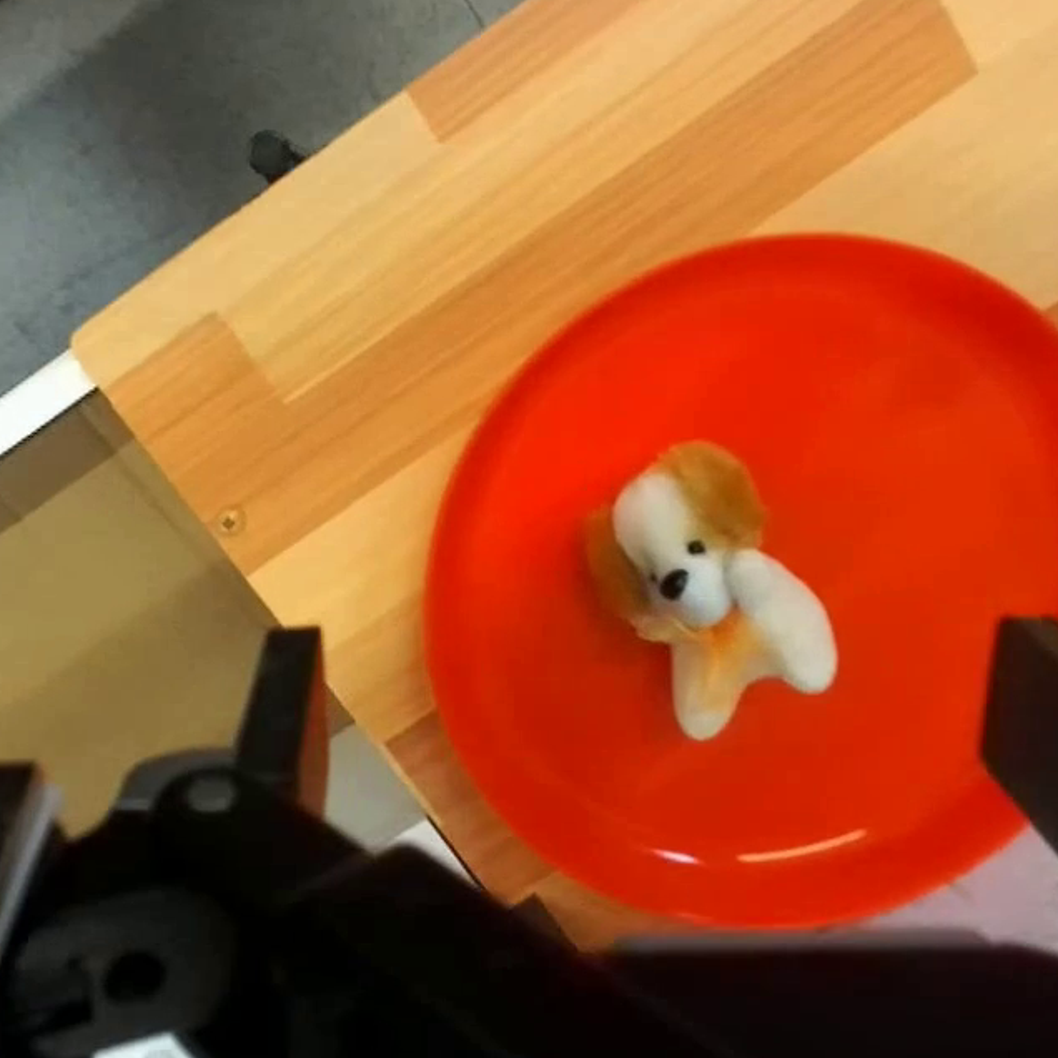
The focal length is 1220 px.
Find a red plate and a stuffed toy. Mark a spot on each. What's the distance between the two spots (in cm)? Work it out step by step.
Red plate: pixel (834, 353), depth ≈ 30.2 cm
Stuffed toy: pixel (709, 599), depth ≈ 27.0 cm
Gap in the image plane ≈ 7.0 cm
Depth gap = 30.2 - 27.0 = 3.2 cm
Total distance = sqrt(gap in the image plane^2 + depth gap^2) = sqrt(7.0^2 + 3.2^2) = 7.7 cm
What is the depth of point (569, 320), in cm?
30.7
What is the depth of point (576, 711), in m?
0.320
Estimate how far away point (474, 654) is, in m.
0.320
